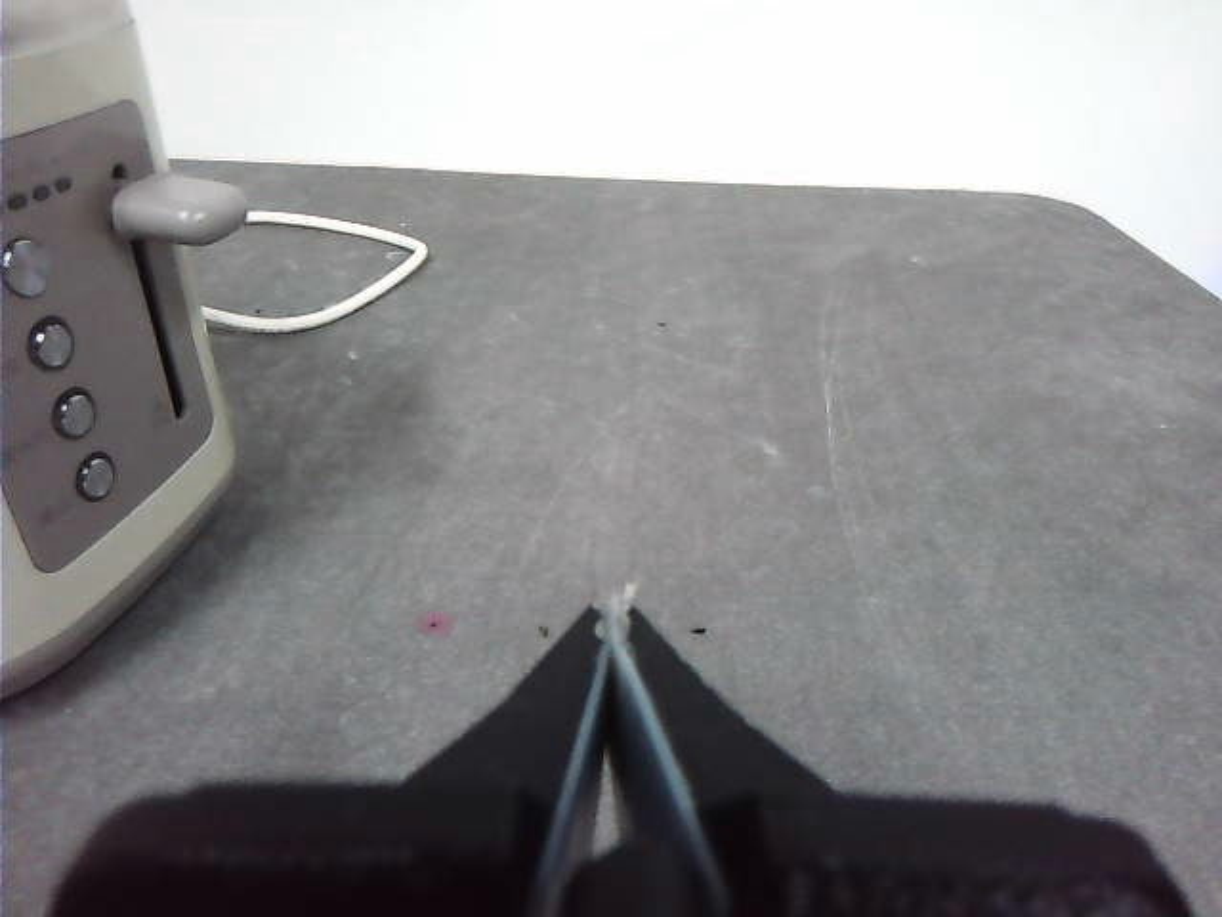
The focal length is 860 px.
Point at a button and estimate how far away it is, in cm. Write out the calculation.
Location: (27, 262)
Edge pixels: (16, 294), (34, 241)
Apparent span = sqrt((34 - 16)^2 + (294 - 241)^2) = 56 px
Real span: about 1.4 cm
Distance from the camera = focal length * real span / apparent span = 860 * 1.4 / 56 = 21.5 cm
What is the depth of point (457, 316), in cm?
48.5
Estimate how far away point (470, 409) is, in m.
0.402
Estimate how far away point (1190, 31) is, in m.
0.643
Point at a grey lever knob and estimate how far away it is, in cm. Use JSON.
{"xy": [167, 209], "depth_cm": 23.1}
